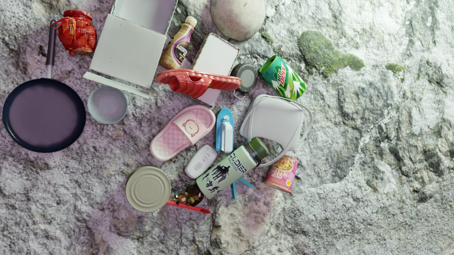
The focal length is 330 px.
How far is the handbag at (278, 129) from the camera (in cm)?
102.5
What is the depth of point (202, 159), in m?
0.994
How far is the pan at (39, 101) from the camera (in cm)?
87.1
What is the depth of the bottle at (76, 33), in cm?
85.2
